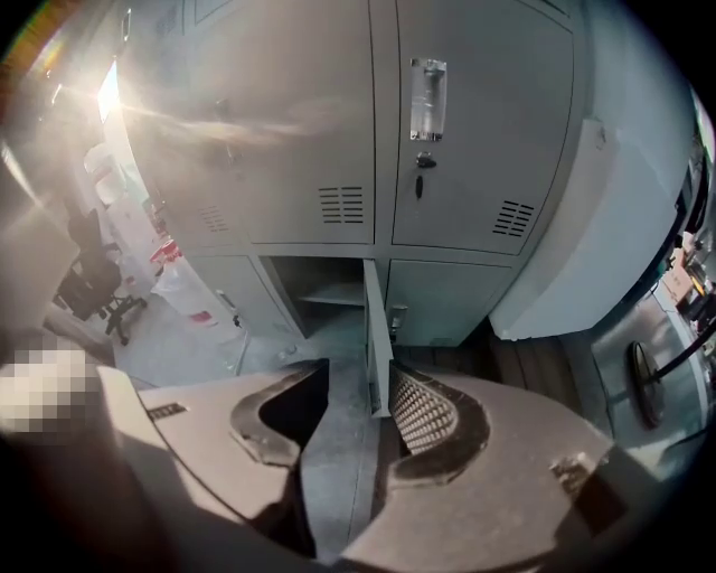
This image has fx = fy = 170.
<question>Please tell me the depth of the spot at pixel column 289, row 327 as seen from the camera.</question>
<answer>Roughly 59.4 centimeters.</answer>
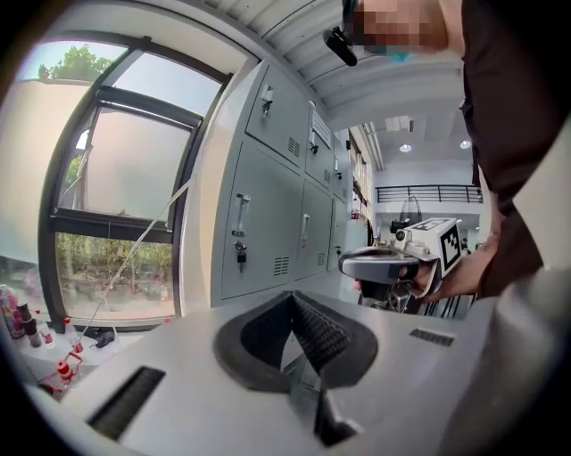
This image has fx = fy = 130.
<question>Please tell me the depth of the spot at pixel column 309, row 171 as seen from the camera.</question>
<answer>Roughly 56.8 centimeters.</answer>
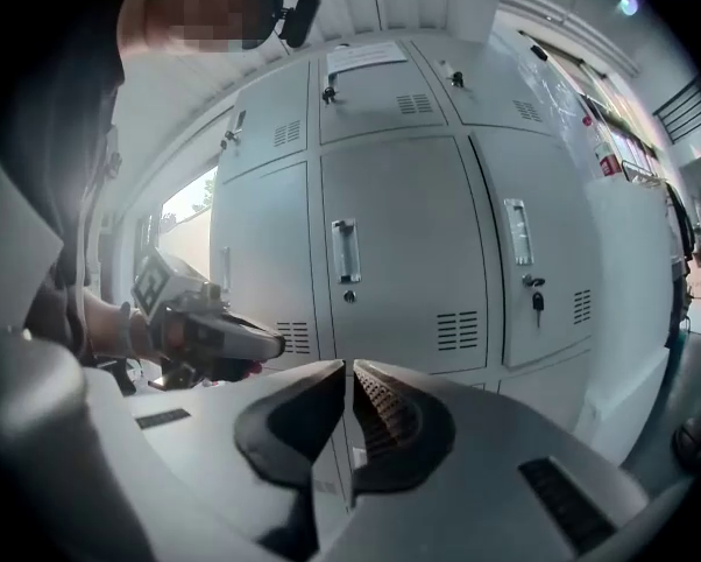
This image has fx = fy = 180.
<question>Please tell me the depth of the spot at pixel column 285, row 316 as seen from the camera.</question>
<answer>Roughly 32.4 centimeters.</answer>
